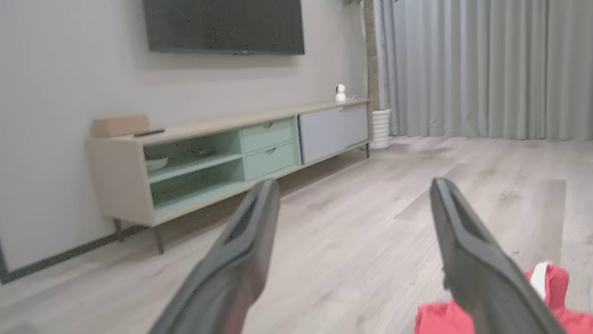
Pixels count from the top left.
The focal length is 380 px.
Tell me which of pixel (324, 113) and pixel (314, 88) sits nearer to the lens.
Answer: pixel (324, 113)
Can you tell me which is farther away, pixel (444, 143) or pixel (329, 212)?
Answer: pixel (444, 143)
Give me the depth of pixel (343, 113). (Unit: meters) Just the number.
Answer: 2.83
